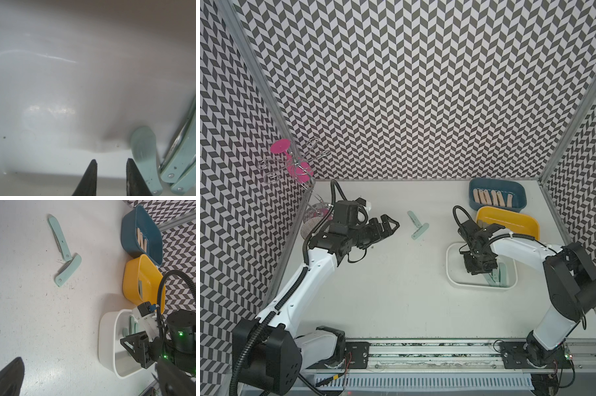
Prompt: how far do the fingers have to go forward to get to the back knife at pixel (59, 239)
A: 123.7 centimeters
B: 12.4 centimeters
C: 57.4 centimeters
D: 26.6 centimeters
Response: D

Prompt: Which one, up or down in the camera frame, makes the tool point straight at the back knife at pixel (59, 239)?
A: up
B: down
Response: A

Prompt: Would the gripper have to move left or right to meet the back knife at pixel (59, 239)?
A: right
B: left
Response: B

